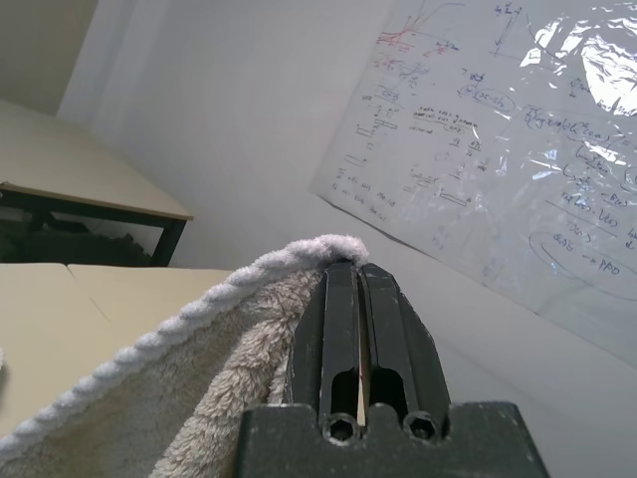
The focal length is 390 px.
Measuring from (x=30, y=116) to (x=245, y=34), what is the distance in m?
0.99

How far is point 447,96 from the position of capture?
1.21 m

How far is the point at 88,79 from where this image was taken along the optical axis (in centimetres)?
193.7

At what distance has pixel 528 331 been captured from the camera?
1063 millimetres

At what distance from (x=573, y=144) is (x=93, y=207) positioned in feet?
4.37

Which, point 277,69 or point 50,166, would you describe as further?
point 277,69

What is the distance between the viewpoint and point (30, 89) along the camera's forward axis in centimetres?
181.0

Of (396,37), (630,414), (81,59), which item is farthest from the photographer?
(81,59)

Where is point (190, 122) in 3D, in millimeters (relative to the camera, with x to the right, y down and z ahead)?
(-563, -549, 1789)

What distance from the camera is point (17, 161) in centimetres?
107.5

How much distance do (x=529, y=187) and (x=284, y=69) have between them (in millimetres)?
1004

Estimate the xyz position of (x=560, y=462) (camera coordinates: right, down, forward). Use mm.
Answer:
(647, 574, 1011)

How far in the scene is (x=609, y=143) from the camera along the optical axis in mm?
998

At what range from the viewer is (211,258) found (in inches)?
67.20

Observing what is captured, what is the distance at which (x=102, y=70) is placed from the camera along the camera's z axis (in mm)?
1951

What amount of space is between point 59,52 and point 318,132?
137.8cm

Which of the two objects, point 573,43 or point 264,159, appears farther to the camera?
point 264,159

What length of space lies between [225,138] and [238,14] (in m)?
0.55

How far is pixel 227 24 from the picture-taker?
1704 mm

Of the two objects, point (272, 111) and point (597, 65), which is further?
point (272, 111)

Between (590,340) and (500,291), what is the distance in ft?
0.79

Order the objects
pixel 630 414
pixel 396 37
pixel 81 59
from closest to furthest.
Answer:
1. pixel 630 414
2. pixel 396 37
3. pixel 81 59

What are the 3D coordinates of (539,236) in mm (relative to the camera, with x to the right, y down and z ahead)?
(622, -16, 1063)
